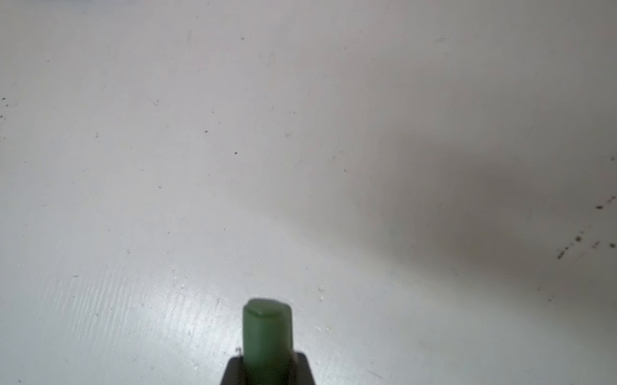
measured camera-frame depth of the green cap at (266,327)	0.081 metres
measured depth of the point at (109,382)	0.206 metres
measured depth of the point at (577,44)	0.172 metres
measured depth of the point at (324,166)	0.189 metres
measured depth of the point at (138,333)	0.204 metres
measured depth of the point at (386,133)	0.185 metres
